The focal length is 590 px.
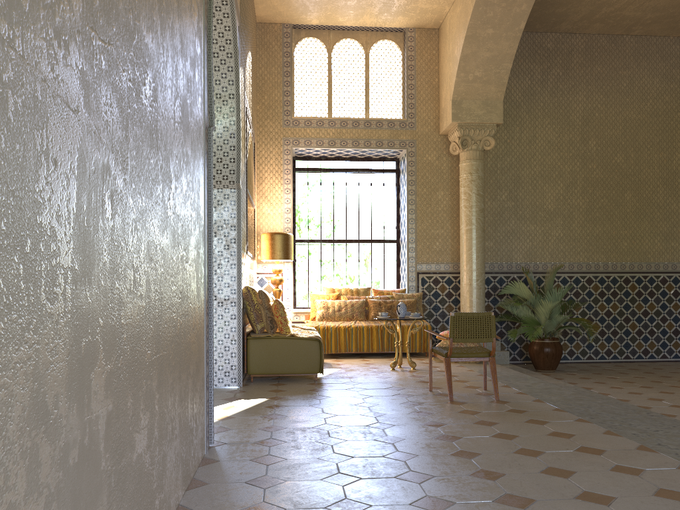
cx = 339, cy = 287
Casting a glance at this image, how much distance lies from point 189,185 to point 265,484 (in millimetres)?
2428

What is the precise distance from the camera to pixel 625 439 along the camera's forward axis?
19.4 feet

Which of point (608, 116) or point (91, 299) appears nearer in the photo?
point (91, 299)

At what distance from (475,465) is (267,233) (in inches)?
353

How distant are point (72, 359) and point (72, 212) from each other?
0.54 m

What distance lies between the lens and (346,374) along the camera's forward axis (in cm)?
1060

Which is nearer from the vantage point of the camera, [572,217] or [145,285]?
[145,285]

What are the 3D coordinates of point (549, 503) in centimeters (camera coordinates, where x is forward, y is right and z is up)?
(418, 149, -153)

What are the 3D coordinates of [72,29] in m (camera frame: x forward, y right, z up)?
(2.15, -0.98, 0.95)

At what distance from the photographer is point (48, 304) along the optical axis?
193cm

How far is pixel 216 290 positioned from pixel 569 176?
32.8 ft

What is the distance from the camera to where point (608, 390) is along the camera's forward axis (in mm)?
10928

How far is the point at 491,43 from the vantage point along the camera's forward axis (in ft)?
41.3

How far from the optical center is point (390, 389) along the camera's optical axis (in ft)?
29.3

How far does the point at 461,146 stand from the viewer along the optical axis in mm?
13619

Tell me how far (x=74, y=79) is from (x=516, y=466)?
14.6ft

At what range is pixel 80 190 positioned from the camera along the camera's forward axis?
223 centimetres

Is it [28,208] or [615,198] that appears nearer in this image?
[28,208]

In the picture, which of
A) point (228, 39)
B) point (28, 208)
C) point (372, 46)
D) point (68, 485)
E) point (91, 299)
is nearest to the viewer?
point (28, 208)

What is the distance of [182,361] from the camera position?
4.32m

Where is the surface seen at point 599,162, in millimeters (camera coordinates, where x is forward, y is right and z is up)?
(14923, 6598, 3185)

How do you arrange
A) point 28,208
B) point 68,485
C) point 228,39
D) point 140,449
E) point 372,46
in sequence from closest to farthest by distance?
1. point 28,208
2. point 68,485
3. point 140,449
4. point 228,39
5. point 372,46

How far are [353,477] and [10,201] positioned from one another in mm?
3710
